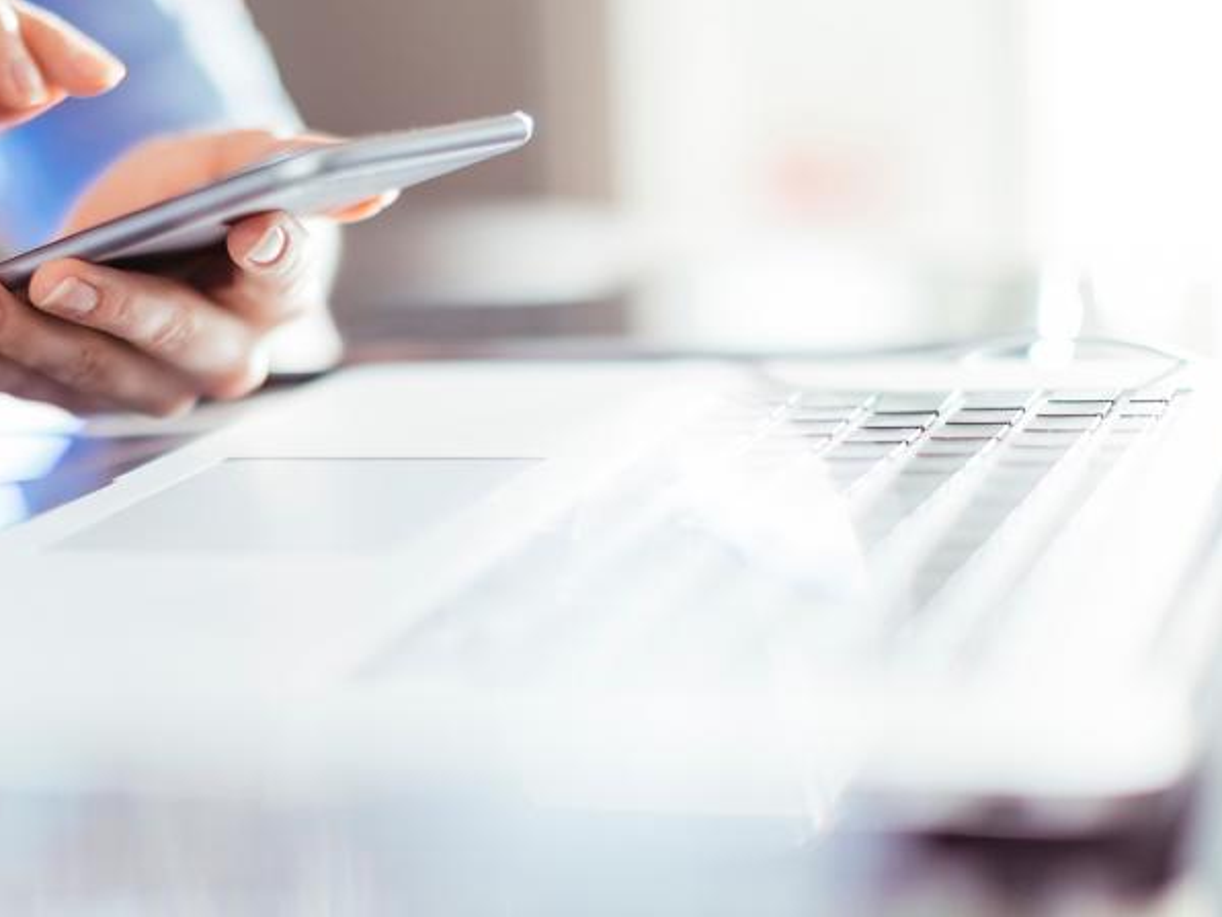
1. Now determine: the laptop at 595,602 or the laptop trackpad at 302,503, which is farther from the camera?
The laptop trackpad.
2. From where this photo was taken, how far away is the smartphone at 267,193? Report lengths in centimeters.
64.9 cm.
